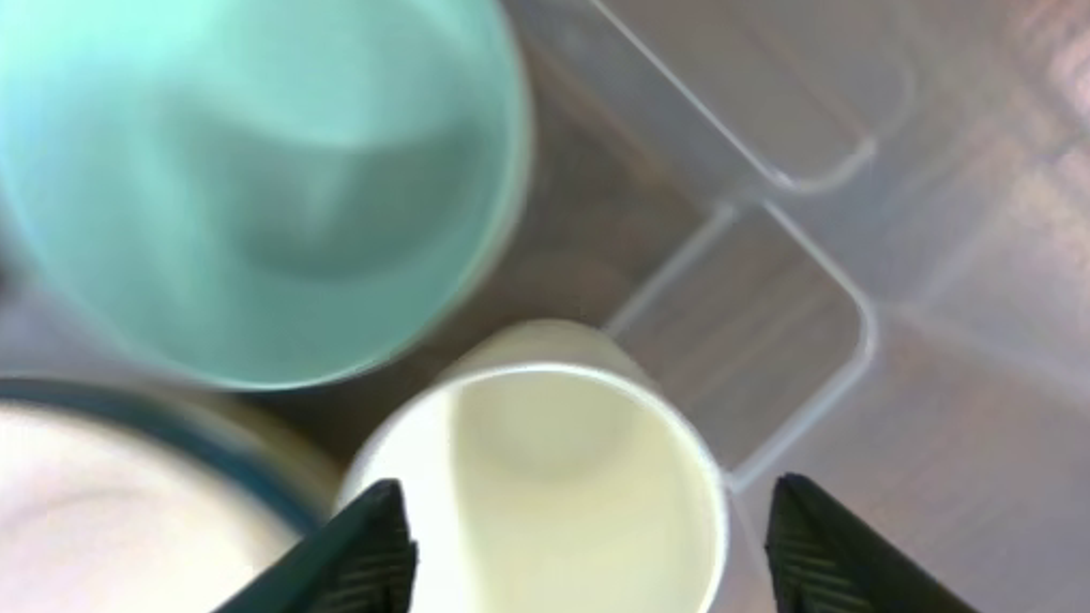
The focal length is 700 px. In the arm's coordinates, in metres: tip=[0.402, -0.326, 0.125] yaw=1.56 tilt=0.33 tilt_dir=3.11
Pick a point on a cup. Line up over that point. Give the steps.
Cup: pixel (555, 470)
Where the gripper would land: (593, 324)
Offset right in the image ≈ -0.012 m
Offset up in the image ≈ -0.045 m
Image right, in the arm's axes = (cos(yaw), sin(yaw)) = (cos(1.56), sin(1.56)) = (0.011, 1.000)
Image up, in the arm's axes = (-sin(yaw), cos(yaw)) = (-1.000, 0.011)
Move = offset right × image right + offset up × image up = -0.012 × (0.011, 1.000) + (-0.045) × (-1.000, 0.011) = (0.045, -0.012) m
Target = tip + move = (0.402, -0.326) + (0.045, -0.012) = (0.447, -0.338) m
Distance to move = √(0.045² + (-0.012)²) = 0.047 m
Lined up to begin with (within 0.02 m)? 0.047 ≥ 0.02, so no
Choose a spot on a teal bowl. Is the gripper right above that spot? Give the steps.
Teal bowl: pixel (240, 108)
Where the gripper would land: (593, 324)
Offset right in the image ≈ -0.099 m
Offset up in the image ≈ 0.065 m
Image right, in the arm's axes = (cos(yaw), sin(yaw)) = (cos(1.56), sin(1.56)) = (0.011, 1.000)
Image up, in the arm's axes = (-sin(yaw), cos(yaw)) = (-1.000, 0.011)
Move = offset right × image right + offset up × image up = -0.099 × (0.011, 1.000) + 0.065 × (-1.000, 0.011) = (-0.066, -0.098) m
Target = tip + move = (0.402, -0.326) + (-0.066, -0.098) = (0.336, -0.424) m
Distance to move = √((-0.066)² + (-0.098)²) = 0.118 m
Lined up (within 0.02 m)? 0.118 ≥ 0.02, so no
